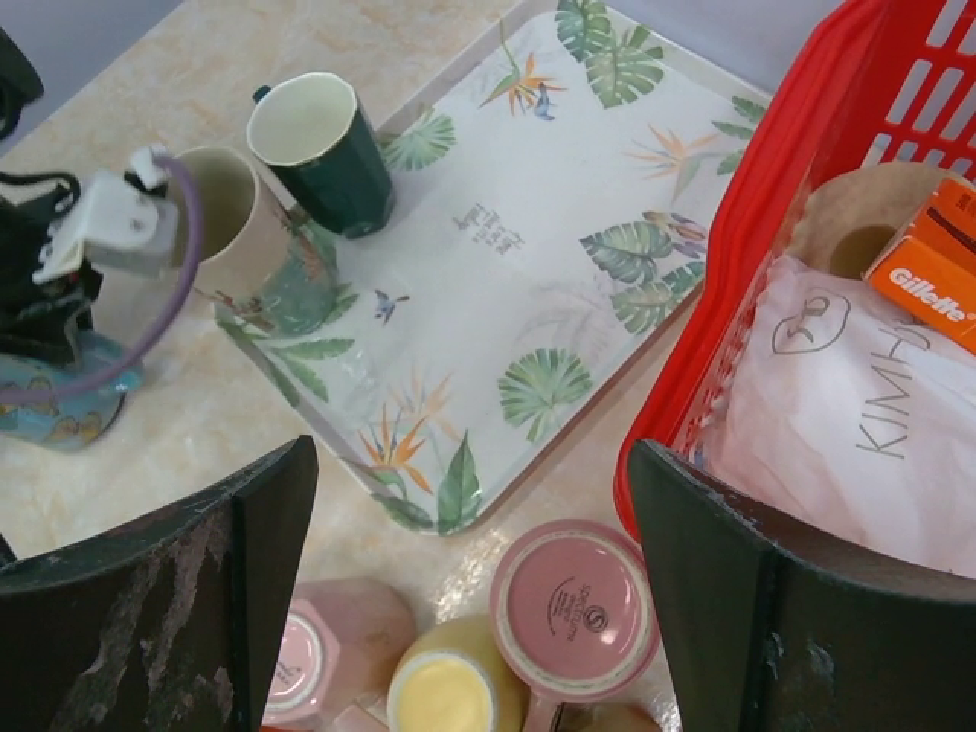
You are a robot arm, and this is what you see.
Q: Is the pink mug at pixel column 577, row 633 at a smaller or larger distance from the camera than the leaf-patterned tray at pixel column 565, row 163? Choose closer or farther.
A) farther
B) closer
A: B)
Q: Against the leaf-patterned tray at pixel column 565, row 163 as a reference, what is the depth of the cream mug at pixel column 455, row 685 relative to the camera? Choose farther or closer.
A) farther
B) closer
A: B)
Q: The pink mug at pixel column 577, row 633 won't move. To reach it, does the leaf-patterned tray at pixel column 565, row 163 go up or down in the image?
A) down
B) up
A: A)
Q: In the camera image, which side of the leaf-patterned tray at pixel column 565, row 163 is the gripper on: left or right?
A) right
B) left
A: B)
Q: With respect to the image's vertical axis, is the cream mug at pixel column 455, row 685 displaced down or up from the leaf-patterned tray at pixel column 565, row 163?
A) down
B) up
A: A)
